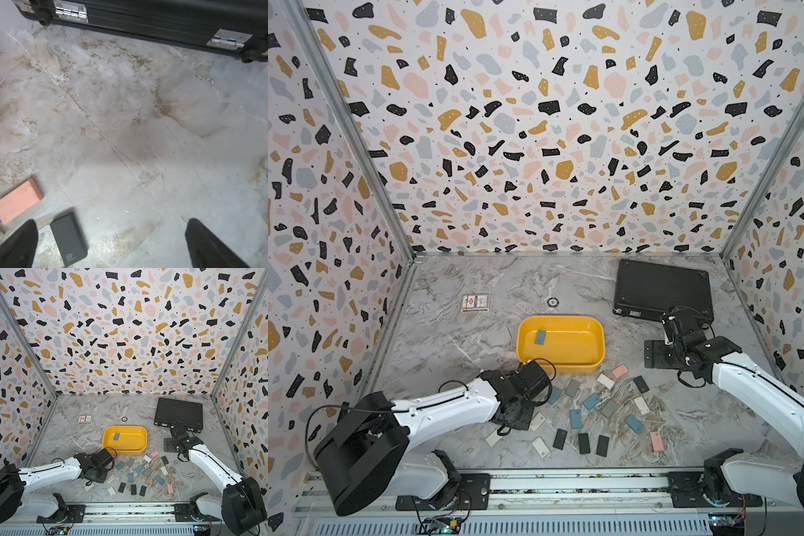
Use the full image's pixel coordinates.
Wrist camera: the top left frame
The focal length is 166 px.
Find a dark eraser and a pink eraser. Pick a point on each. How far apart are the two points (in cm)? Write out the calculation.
Dark eraser: pixel (69, 239), depth ≈ 17.2 cm
Pink eraser: pixel (18, 199), depth ≈ 17.6 cm
Difference in the image plane ≈ 6.6 cm
Depth difference = 17.6 - 17.2 = 0.4 cm
Distance = sqrt(difference in the image plane^2 + depth difference^2) = sqrt(6.6^2 + 0.4^2) = 6.6 cm
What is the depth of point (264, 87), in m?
0.195
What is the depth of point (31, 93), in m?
0.194
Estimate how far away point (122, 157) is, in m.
0.189
